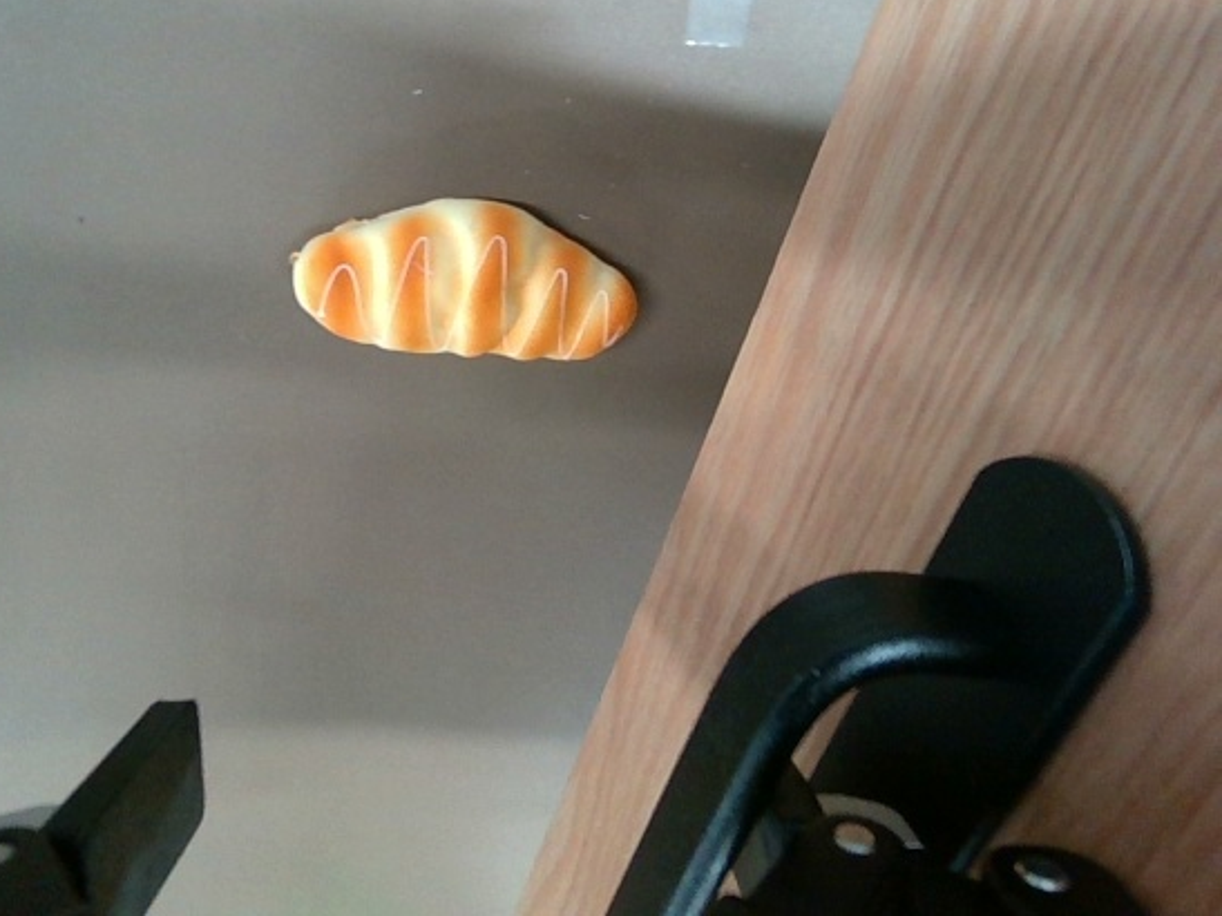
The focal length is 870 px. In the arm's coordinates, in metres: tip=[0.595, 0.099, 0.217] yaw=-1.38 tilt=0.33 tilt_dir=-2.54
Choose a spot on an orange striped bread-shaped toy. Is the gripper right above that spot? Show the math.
Orange striped bread-shaped toy: pixel (463, 280)
Spot straight below the gripper: (411, 315)
Gap right in the image ≈ 0.021 m
Gap up in the image ≈ 0.012 m
Image right, in the arm's axes = (cos(yaw), sin(yaw)) = (cos(-1.38), sin(-1.38)) = (0.190, -0.982)
Image up, in the arm's axes = (-sin(yaw), cos(yaw)) = (0.982, 0.190)
Move = gap right · image right + gap up · image up = 0.021 · (0.190, -0.982) + 0.012 · (0.982, 0.190) = (0.016, -0.018) m
Goal = tip + move = (0.595, 0.099) + (0.016, -0.018) = (0.611, 0.081) m
Distance to move = √(0.016² + (-0.018)²) = 0.024 m
Lined up (within 0.02 m)? 0.024 ≥ 0.02, so no
